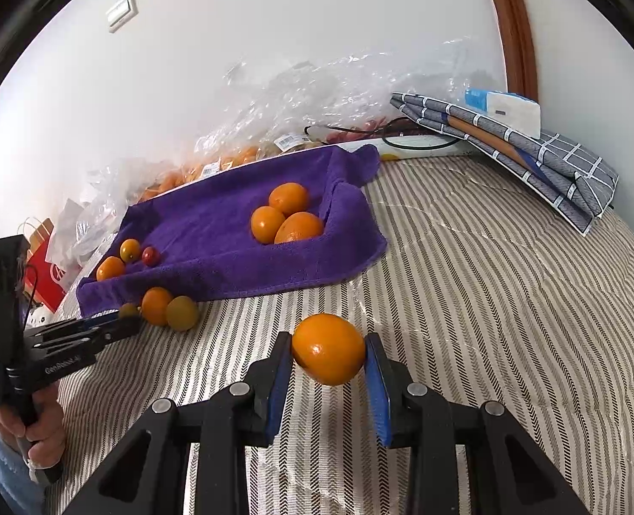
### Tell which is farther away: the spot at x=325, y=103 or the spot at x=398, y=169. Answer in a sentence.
I'd go with the spot at x=325, y=103.

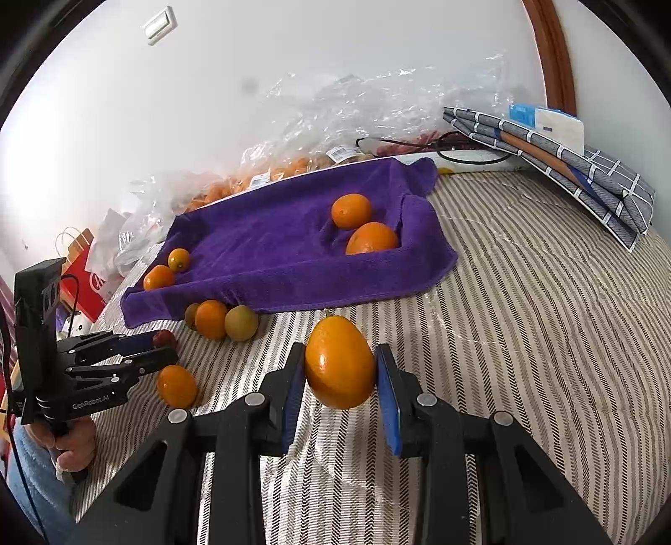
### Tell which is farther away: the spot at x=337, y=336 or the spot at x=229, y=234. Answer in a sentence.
I'd go with the spot at x=229, y=234.

